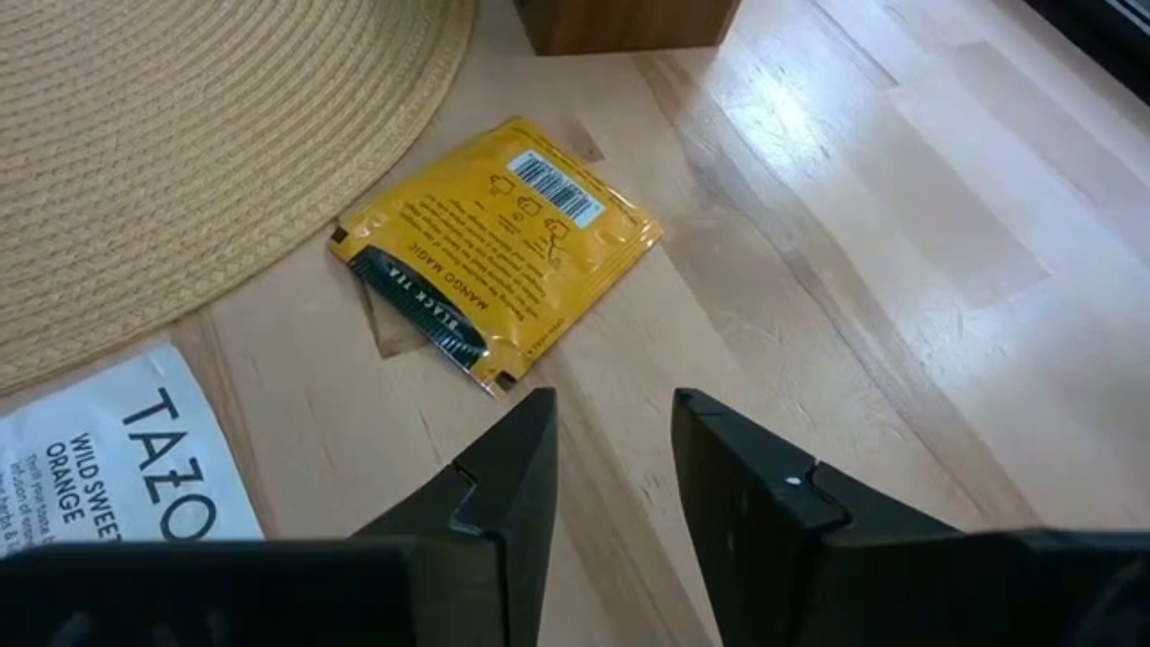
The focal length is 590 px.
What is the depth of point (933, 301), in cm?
18.9
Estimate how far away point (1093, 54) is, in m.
0.285
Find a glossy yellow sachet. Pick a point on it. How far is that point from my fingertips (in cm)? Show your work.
Where the fingertips would meet: pixel (628, 423), depth ≈ 10.9 cm
Glossy yellow sachet: pixel (495, 243), depth ≈ 16.1 cm
Ahead = object depth − fingertip depth = 16.1 − 10.9 = 5.2 cm
Right of the fingertips ≈ -3.2 cm
Down from the fingertips ≈ -4.0 cm
Straight-line distance = √(ahead² + right² + down²) = √(5.2² + (-3.2)² + (-4.0)²) = 7.3 cm
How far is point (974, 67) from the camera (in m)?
0.263
